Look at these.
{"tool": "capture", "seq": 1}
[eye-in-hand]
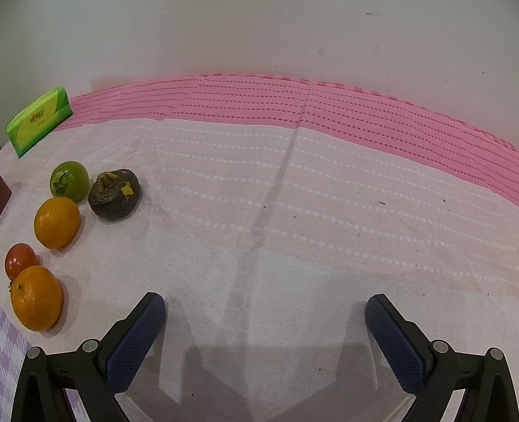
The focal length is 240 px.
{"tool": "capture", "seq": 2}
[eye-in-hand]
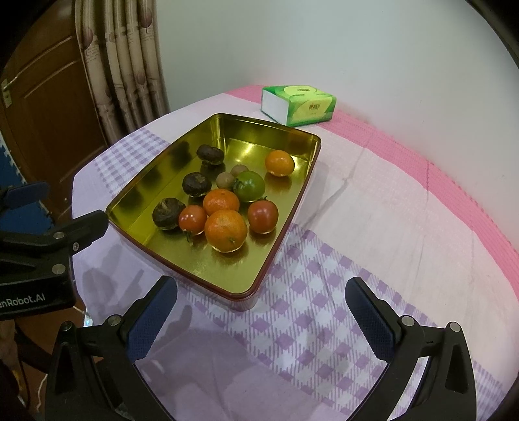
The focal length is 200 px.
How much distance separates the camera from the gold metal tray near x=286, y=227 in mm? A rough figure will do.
163

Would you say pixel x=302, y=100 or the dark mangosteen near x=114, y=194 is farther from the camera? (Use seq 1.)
pixel x=302, y=100

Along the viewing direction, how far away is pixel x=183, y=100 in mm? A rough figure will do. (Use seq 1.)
270

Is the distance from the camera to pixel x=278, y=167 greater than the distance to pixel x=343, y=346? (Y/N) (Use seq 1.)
Y

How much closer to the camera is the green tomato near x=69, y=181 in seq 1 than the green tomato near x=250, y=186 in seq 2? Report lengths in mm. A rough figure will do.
78

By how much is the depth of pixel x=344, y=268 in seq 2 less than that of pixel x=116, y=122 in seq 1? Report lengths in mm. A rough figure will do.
56

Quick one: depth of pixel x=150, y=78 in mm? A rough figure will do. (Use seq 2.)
760

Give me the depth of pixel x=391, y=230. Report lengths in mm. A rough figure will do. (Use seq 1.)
138

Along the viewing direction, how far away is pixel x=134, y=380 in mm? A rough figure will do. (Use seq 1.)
82

